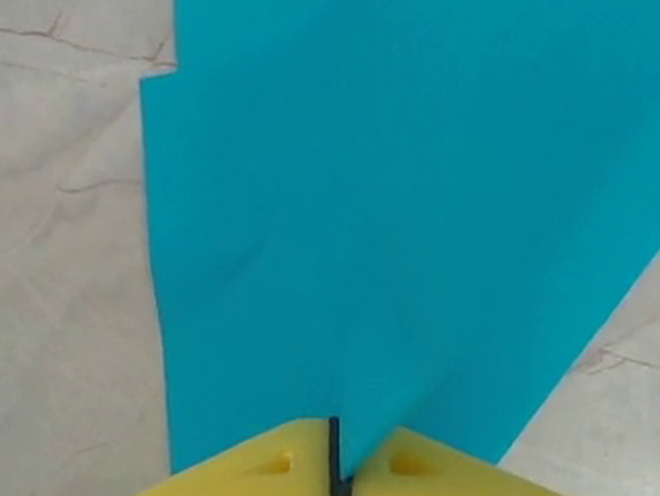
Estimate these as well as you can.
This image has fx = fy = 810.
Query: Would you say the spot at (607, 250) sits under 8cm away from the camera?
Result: no
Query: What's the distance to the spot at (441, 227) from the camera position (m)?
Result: about 0.112m
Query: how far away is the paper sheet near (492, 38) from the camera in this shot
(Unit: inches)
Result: about 4.5in
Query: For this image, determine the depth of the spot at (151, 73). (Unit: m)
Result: about 0.111m
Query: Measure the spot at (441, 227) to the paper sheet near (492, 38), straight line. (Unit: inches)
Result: about 1.1in
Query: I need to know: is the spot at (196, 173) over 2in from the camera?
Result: yes
